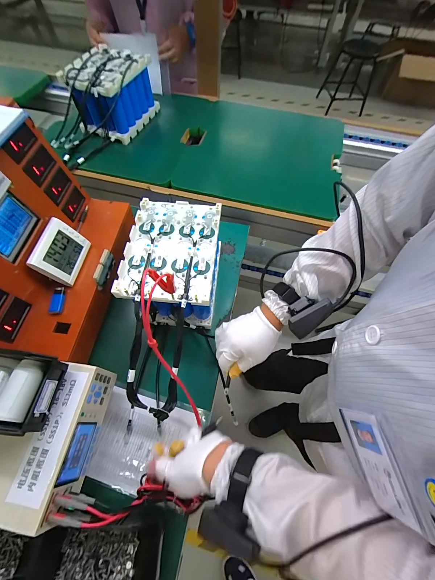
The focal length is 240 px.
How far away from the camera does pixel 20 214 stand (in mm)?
460

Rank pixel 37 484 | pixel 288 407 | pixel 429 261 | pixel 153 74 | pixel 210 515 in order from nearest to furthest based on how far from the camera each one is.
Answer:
1. pixel 429 261
2. pixel 210 515
3. pixel 37 484
4. pixel 153 74
5. pixel 288 407

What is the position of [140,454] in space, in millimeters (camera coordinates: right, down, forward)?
(-145, 309, 460)

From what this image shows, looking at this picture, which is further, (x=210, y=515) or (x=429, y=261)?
(x=210, y=515)

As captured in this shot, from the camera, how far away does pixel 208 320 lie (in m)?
0.554

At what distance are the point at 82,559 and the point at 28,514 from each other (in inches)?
5.99

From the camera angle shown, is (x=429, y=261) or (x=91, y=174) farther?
(x=91, y=174)

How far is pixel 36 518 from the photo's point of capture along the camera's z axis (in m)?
0.320

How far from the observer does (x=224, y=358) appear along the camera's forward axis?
0.401 metres

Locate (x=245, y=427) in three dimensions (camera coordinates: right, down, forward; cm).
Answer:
(13.9, 67.4, 119.7)

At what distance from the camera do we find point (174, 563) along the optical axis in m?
0.398

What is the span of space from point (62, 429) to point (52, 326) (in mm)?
203

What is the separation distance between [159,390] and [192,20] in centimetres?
114.4

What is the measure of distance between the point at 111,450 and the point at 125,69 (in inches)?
38.76

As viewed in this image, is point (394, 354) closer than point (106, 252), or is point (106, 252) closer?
point (394, 354)

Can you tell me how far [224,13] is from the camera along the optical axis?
0.909 metres

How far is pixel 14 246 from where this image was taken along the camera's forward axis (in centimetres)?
45.0

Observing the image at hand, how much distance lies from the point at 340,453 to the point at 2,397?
53.8 cm

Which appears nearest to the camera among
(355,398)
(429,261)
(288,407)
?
(429,261)

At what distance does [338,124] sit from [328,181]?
0.657ft

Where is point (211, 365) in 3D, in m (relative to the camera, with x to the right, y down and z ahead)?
(-0.014, 0.166, 0.535)

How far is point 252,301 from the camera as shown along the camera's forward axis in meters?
1.420

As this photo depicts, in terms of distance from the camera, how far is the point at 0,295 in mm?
427
